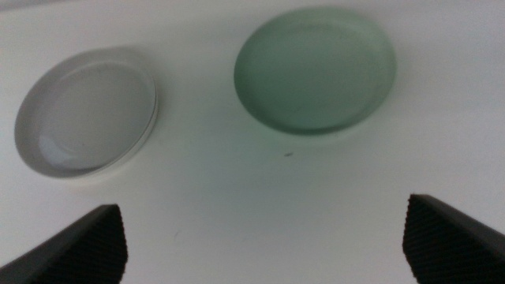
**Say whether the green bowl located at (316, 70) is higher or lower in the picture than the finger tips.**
Higher

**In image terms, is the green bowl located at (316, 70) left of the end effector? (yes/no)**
No

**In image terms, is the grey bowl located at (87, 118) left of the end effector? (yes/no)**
Yes

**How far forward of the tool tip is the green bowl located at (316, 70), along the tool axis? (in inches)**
Approx. 13.3 in

